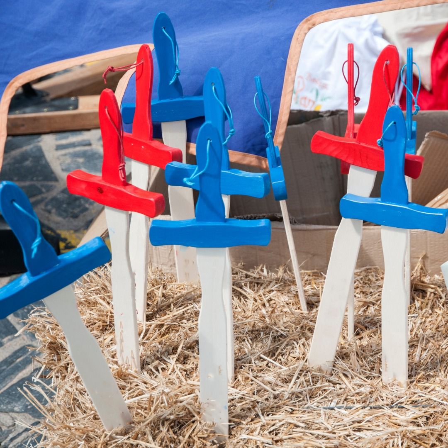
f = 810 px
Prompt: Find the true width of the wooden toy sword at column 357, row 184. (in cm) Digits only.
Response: 15.3

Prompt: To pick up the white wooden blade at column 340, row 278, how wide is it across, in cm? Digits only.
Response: 3.8

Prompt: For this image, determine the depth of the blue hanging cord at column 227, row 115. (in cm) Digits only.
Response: 114.7

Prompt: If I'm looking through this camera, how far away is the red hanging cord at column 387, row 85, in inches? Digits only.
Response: 42.9

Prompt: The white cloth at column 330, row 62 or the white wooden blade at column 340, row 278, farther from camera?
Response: white cloth

